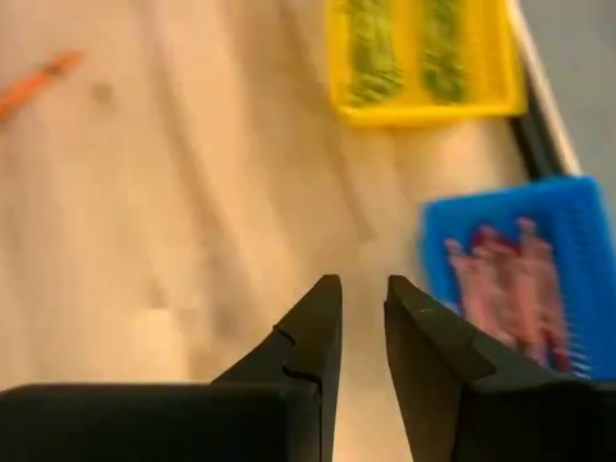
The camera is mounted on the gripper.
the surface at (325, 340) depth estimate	2.8 inches
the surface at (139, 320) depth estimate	11.0 inches
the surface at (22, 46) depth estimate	11.7 inches
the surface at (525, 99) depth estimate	11.5 inches
